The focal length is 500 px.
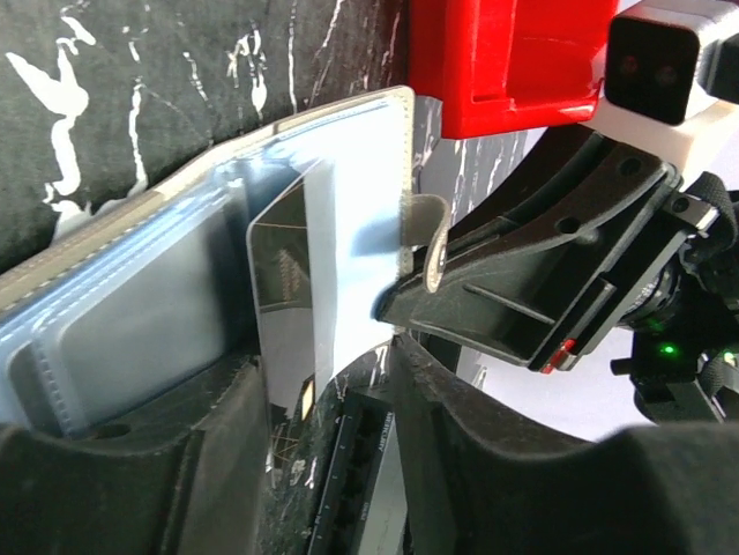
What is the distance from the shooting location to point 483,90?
20.1 cm

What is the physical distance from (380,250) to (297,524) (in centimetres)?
12.8

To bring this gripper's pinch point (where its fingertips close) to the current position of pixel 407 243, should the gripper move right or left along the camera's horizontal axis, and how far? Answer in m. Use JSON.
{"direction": "right", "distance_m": 0.025}

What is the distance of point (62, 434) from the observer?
80mm

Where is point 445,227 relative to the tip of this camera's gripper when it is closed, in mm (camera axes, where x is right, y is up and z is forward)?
(38, 36, 26)

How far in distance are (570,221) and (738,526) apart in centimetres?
18.3

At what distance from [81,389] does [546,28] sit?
0.33 m

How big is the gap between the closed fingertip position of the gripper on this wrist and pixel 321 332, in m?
0.01

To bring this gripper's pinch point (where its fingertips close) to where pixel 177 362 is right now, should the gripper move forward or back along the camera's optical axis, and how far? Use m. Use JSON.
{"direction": "back", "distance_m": 0.044}

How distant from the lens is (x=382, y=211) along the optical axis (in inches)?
6.55

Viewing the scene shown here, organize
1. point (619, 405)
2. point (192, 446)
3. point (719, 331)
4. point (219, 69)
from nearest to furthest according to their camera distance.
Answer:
1. point (192, 446)
2. point (219, 69)
3. point (719, 331)
4. point (619, 405)

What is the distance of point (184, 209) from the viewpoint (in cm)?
10.1

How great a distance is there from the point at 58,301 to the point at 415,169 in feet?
0.69

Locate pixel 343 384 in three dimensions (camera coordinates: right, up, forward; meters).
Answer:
(-0.012, -0.050, 0.231)

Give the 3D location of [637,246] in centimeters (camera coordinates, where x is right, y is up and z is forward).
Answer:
(11.1, 1.3, 21.3)

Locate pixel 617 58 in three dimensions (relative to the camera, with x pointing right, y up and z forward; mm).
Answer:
(104, 93, 217)

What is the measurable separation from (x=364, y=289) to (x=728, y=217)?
0.17 m

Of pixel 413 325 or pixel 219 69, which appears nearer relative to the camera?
pixel 219 69

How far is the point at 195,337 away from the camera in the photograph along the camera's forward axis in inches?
4.30

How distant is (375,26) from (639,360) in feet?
0.77

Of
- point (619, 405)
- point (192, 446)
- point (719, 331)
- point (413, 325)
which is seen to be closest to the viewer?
point (192, 446)

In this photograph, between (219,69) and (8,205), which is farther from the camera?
(219,69)

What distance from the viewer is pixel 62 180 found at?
0.266ft

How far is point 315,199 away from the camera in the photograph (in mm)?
135

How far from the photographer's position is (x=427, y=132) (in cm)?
27.0

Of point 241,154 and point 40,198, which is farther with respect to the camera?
point 241,154

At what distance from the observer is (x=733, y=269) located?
9.62 inches
